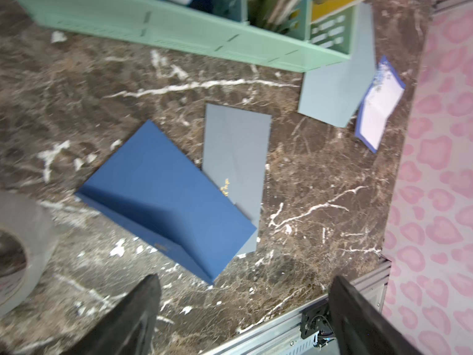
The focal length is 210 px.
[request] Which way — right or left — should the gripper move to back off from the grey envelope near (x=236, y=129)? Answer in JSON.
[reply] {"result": "right"}
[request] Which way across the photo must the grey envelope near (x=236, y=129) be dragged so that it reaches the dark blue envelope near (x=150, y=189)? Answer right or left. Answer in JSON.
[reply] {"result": "left"}
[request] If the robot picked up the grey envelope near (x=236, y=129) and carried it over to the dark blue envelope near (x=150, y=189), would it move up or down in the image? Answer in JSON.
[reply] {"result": "down"}
